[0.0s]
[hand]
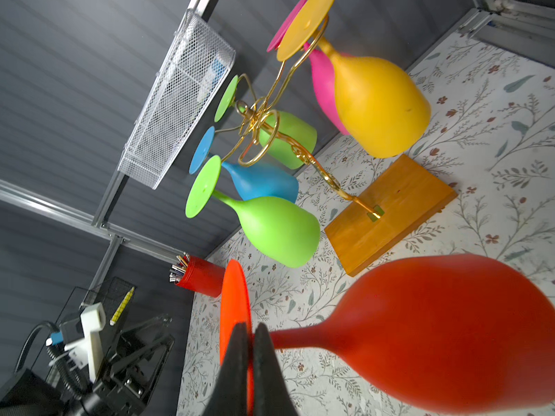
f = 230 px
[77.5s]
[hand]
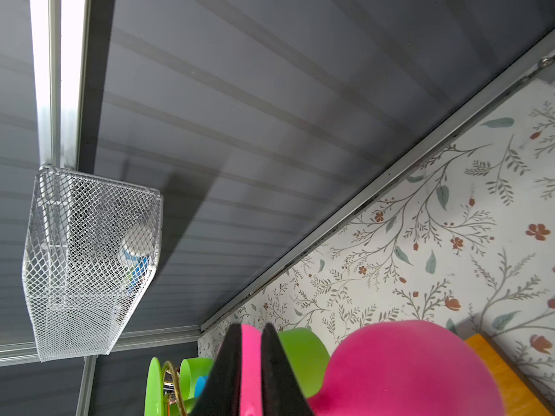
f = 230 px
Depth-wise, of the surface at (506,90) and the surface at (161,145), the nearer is the surface at (161,145).
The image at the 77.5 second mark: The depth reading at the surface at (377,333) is 16.9 cm.
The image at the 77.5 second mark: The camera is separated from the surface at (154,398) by 17.7 cm.
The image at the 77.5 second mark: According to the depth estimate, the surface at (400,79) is 30.4 cm from the camera.
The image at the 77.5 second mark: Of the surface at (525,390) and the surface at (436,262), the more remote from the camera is the surface at (436,262).
